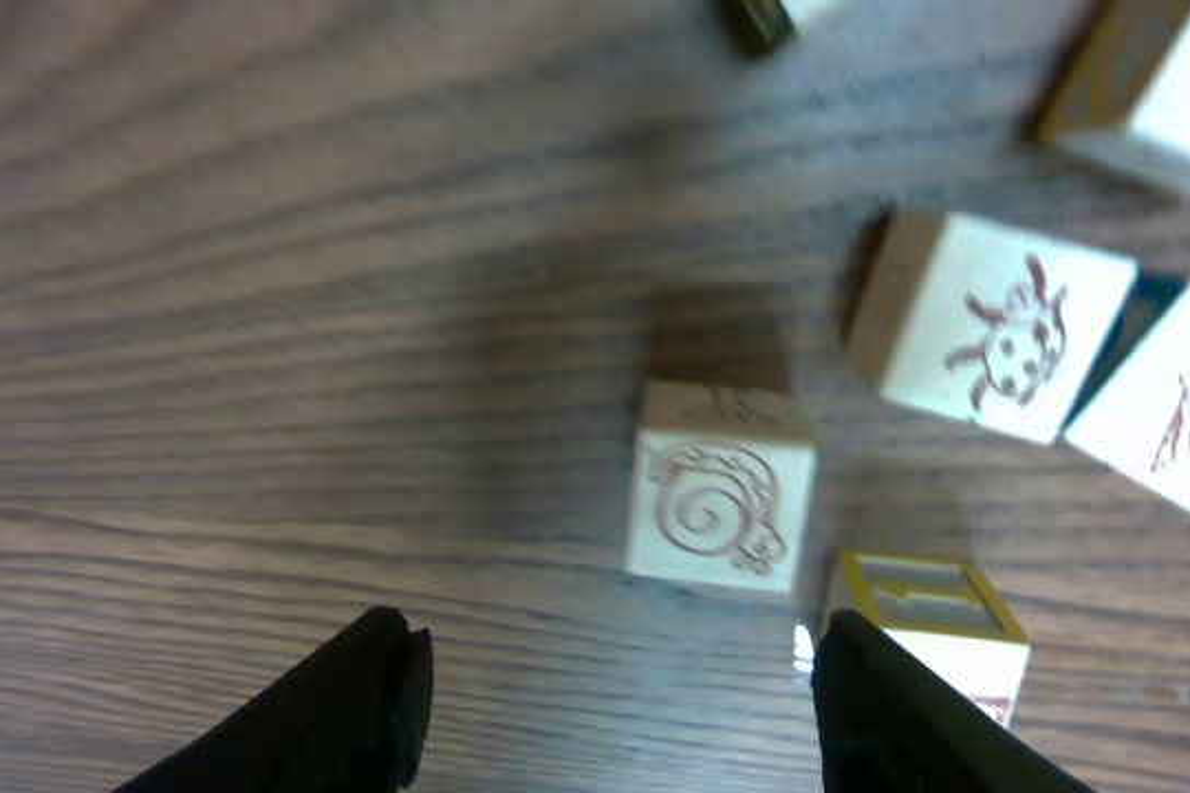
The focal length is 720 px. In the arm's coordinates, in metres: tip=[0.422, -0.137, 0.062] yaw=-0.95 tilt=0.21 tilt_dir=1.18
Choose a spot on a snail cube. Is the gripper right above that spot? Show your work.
Snail cube: at (726, 448)
Going straight down, the gripper lands at: (615, 533)
Error right in the picture ≈ 0.019 m
Error up in the picture ≈ 0.017 m
Picture right, in the arm's axes = (cos(yaw), sin(yaw)) = (cos(-0.95), sin(-0.95)) = (0.582, -0.813)
Picture up, in the arm's axes = (-sin(yaw), cos(yaw)) = (0.813, 0.582)
Move = error right · picture right + error up · picture up = 0.019 · (0.582, -0.813) + 0.017 · (0.813, 0.582) = (0.025, -0.006) m
Target = tip + move = (0.422, -0.137) + (0.025, -0.006) = (0.447, -0.143) m
Length of the move = √(0.025² + (-0.006)²) = 0.026 m
Lined up (within 0.02 m)? 0.026 ≥ 0.02, so no
